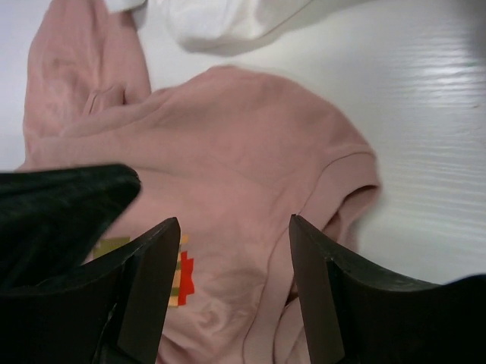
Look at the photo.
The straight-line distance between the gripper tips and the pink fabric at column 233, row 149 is 82 millimeters.
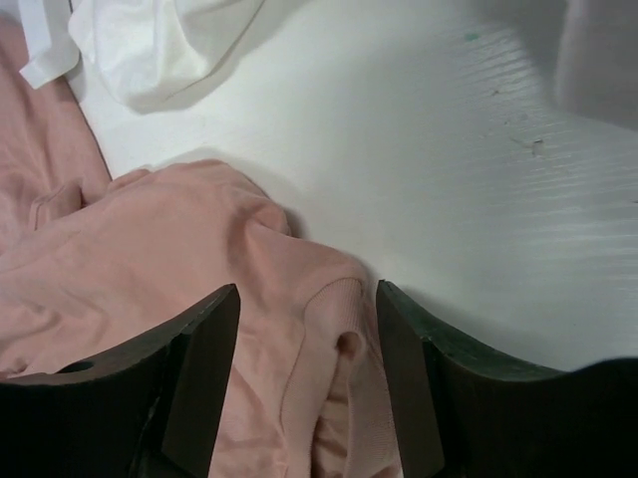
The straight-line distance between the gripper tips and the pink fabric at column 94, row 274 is 164 millimeters.
